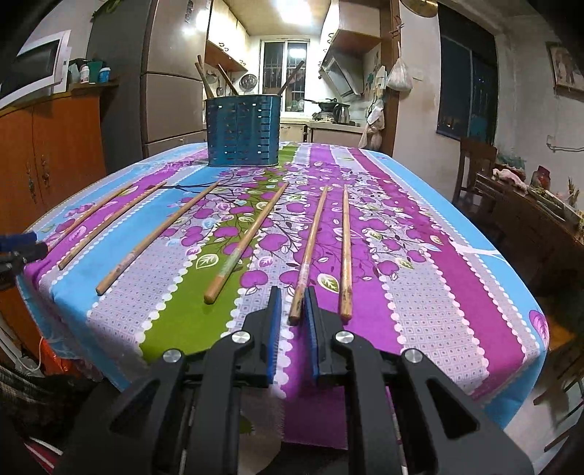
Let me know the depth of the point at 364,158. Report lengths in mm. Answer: approx. 578 mm
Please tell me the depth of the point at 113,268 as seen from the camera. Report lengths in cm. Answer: approx. 14.2 cm
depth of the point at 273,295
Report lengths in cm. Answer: approx. 11.5 cm
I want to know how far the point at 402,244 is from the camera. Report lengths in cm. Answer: approx. 19.7 cm
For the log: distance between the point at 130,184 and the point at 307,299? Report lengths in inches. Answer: approx. 16.6 in
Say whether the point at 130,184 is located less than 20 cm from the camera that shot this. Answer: no
